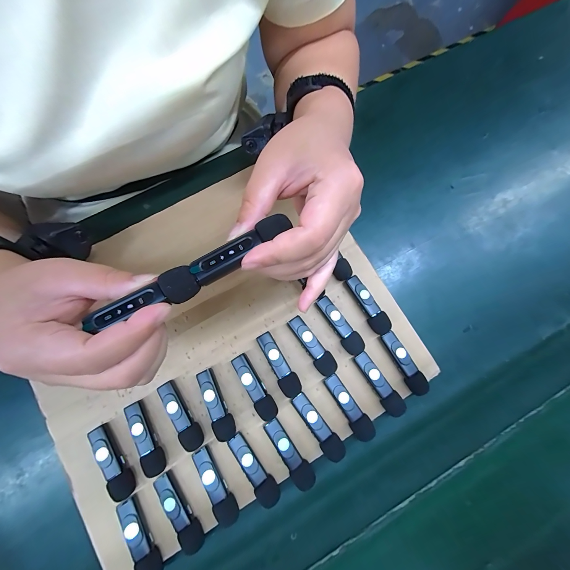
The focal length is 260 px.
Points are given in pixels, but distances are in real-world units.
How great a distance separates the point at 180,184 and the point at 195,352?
19.3cm

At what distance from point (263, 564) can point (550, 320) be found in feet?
1.209

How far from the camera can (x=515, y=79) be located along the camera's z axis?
13.11 inches

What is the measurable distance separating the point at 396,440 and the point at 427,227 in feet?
0.762

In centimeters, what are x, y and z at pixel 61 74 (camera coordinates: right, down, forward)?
(-13.7, -12.9, 16.0)

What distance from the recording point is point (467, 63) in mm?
351

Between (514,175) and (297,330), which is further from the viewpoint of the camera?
(514,175)

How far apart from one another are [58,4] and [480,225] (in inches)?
15.45

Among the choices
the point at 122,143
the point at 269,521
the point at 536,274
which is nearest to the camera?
the point at 122,143

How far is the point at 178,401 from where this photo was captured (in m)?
0.239

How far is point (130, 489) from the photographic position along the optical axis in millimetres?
230

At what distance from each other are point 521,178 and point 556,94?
139 millimetres

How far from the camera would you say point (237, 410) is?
253mm

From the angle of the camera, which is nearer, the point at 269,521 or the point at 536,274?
the point at 269,521

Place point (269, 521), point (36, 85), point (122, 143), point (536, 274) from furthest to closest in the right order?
point (536, 274), point (269, 521), point (122, 143), point (36, 85)

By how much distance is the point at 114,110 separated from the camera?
0.185 m

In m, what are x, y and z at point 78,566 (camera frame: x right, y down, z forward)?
(-0.176, 0.239, 0.222)

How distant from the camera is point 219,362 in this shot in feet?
0.857

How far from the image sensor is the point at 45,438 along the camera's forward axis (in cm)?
24.4

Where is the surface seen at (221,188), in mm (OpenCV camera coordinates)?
(-73, -110, 299)

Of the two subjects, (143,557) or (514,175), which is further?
(514,175)

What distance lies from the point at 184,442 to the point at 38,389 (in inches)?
5.96

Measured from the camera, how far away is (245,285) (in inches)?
10.93
